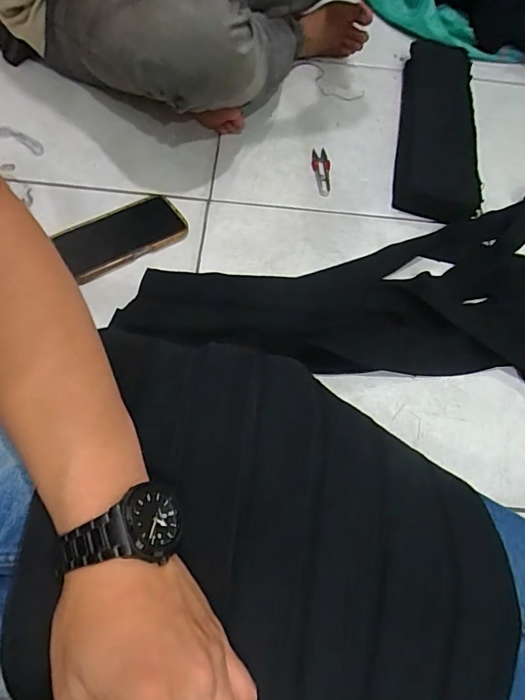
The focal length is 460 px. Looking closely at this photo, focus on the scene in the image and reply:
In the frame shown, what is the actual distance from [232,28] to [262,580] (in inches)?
20.59

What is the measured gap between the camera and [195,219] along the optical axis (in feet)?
2.028

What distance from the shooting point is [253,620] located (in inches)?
11.60

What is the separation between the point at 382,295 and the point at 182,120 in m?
0.424

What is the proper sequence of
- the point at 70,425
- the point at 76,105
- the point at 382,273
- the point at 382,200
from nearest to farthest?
the point at 70,425, the point at 382,273, the point at 382,200, the point at 76,105

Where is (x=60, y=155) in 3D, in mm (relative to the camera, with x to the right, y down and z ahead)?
(-314, -302, 721)

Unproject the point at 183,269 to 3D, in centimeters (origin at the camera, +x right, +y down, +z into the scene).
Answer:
(-9.8, -10.0, 57.5)

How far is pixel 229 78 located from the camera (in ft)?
1.707

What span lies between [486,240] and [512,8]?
0.513 m

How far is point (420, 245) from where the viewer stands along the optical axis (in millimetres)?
605

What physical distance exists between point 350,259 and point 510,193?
0.276 m

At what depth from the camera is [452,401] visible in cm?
51.3

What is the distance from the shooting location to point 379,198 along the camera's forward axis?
65.2 centimetres

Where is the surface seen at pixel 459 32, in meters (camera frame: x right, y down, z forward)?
(0.349, -0.563, 0.823)

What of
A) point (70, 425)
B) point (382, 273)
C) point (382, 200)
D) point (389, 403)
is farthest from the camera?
point (382, 200)

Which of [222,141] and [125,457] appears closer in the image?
[125,457]

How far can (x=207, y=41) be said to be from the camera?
489 millimetres

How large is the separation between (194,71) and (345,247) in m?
0.268

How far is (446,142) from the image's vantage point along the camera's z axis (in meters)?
0.688

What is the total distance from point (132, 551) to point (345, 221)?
20.54 inches

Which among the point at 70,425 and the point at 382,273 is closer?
the point at 70,425

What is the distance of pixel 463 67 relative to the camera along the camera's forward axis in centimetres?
79.4

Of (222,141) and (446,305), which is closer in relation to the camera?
(446,305)
